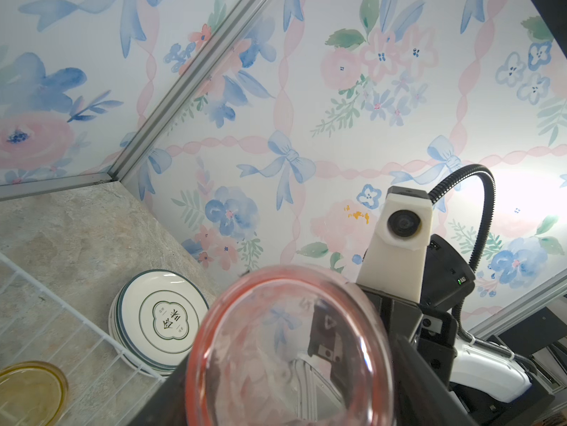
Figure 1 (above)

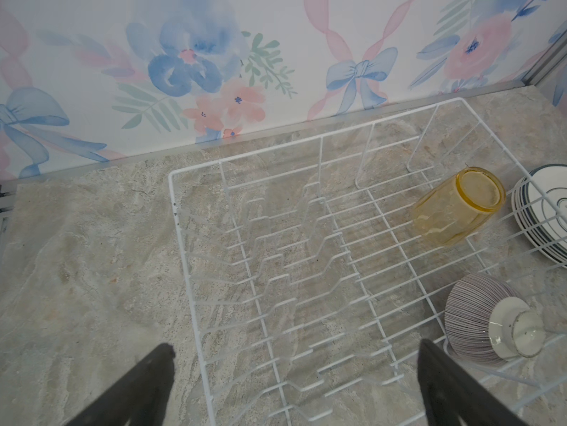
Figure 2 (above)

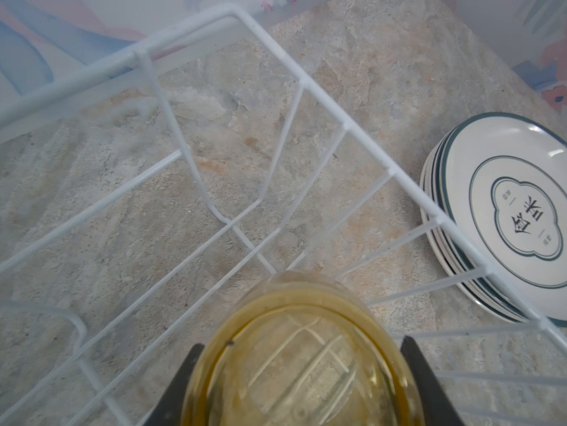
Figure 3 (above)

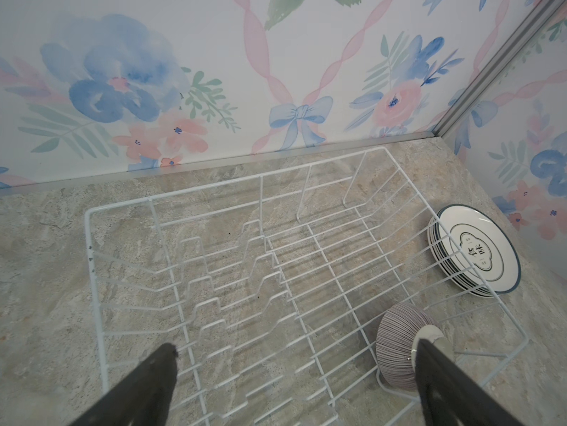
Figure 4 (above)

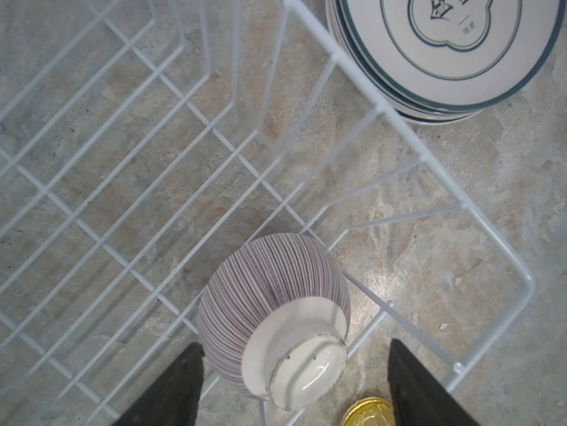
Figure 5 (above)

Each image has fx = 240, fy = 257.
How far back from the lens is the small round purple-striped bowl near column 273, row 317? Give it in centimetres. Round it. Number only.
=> 13
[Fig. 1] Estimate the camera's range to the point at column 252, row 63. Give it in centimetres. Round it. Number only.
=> 58
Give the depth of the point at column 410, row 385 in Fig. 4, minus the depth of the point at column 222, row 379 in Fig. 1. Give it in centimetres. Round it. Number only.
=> 23
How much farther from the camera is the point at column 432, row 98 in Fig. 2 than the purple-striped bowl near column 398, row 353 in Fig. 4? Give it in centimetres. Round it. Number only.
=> 25
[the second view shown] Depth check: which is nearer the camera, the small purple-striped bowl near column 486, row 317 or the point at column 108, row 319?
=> small purple-striped bowl near column 486, row 317
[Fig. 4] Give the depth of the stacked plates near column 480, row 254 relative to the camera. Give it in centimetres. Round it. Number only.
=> 46
